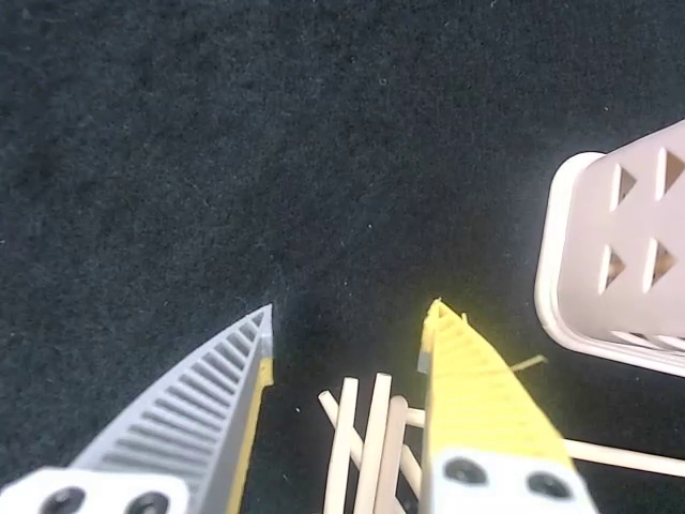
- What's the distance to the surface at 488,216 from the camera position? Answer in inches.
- I'd say 6.7 inches.
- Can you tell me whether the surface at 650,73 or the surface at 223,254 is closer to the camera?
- The closer one is the surface at 223,254.
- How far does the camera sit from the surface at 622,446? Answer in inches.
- Approximately 6.7 inches.
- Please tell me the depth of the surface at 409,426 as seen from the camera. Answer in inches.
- That's 6.0 inches.
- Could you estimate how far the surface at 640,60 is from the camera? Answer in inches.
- Close to 7.7 inches.
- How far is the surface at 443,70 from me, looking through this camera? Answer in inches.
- 6.9 inches from the camera.
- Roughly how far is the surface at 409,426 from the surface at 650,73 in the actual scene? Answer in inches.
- About 6.6 inches.
